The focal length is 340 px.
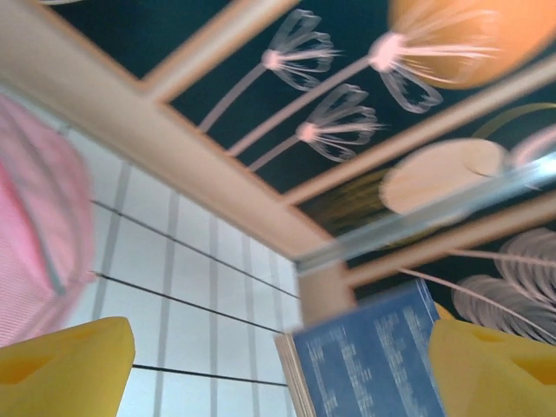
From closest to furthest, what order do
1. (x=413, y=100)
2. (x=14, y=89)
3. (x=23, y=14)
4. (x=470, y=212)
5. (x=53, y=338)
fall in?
(x=53, y=338)
(x=23, y=14)
(x=14, y=89)
(x=413, y=100)
(x=470, y=212)

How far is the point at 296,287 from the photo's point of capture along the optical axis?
85.8 centimetres

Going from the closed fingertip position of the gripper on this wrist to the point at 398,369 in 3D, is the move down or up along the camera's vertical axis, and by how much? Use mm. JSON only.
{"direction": "down", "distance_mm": 73}

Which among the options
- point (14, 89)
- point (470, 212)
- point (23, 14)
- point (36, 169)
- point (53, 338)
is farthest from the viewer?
point (470, 212)

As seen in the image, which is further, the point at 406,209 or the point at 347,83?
the point at 406,209

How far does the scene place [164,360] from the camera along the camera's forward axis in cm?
45.6

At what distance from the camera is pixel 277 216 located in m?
0.777

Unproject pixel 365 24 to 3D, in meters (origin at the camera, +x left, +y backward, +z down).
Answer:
(-0.116, -0.443, -0.241)

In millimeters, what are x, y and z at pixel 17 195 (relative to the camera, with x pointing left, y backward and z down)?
(199, -261, -11)

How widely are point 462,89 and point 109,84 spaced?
0.531 metres

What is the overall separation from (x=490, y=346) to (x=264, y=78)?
1.558ft

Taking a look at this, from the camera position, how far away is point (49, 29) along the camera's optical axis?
40.2 centimetres

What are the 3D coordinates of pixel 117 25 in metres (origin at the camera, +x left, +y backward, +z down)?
(0.191, -0.410, -0.223)

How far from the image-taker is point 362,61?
1.596 feet

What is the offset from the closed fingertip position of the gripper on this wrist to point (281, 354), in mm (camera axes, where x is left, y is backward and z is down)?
(-2, -108, 50)

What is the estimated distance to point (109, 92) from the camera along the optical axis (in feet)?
1.557

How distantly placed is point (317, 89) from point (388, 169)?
25.9 centimetres

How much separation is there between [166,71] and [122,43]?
6.1 cm

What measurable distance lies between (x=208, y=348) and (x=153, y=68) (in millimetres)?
416

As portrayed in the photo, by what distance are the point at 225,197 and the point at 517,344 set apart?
25.10 inches

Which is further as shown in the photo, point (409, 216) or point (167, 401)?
point (409, 216)

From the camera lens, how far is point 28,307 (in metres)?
0.258

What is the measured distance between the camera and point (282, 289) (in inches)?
31.35

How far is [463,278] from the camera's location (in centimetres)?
73.1

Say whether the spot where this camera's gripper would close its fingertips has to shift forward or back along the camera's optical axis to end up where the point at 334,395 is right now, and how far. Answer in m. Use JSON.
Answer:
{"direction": "forward", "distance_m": 0.111}

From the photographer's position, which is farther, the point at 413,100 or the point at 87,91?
the point at 413,100

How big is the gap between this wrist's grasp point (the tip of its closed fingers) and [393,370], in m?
0.171
